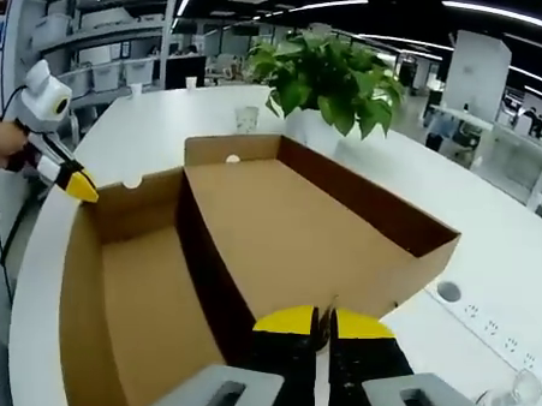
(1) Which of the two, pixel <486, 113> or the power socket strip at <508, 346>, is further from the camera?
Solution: pixel <486, 113>
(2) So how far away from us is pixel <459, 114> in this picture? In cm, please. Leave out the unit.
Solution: 247.5
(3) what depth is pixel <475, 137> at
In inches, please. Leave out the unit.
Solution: 116.0
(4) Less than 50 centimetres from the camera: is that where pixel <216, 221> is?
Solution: Yes.
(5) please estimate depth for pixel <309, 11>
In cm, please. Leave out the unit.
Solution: 494.6
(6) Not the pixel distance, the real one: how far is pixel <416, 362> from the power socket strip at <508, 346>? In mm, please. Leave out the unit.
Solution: 150
